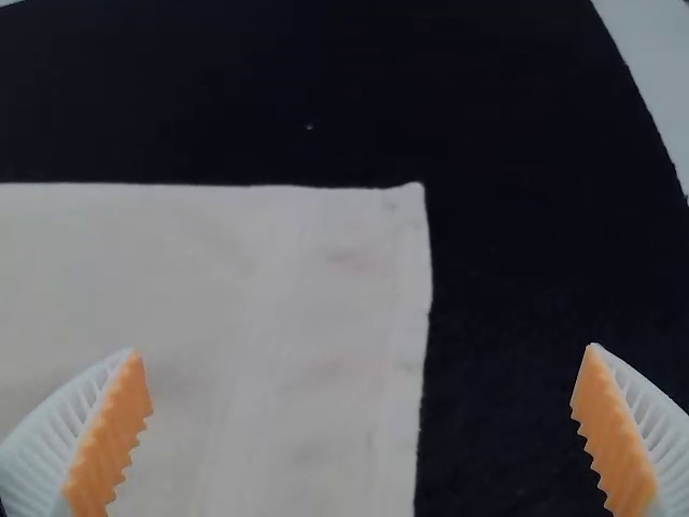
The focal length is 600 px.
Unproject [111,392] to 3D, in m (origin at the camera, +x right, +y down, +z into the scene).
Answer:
(-0.047, 0.024, 0.106)

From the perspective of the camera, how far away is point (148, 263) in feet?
1.02

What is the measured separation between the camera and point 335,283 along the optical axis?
0.29 meters

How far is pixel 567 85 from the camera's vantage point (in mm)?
411

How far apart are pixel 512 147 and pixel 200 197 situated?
196 mm

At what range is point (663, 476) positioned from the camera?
8.1 centimetres

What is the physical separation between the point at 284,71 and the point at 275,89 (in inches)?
1.07

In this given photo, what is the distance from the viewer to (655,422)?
0.09 m

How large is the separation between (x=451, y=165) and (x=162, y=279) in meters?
0.18

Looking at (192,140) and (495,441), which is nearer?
(495,441)

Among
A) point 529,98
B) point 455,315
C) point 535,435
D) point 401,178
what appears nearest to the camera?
point 535,435

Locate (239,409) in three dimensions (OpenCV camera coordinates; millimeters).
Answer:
(-49, 61, 252)

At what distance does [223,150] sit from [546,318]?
0.23 m

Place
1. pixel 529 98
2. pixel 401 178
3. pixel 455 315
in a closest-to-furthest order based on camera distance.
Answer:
pixel 455 315, pixel 401 178, pixel 529 98

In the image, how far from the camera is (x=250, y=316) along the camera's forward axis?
28.4 cm

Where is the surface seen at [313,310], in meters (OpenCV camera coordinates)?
(-0.018, 0.020, 0.285)

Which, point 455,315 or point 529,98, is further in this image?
point 529,98

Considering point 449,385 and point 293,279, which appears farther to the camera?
point 293,279

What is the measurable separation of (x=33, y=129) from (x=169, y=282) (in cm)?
23.9

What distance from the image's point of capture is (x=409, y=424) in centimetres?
24.4

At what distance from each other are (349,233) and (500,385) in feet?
0.38

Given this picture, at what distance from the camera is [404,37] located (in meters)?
0.46

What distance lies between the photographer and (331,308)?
0.936ft
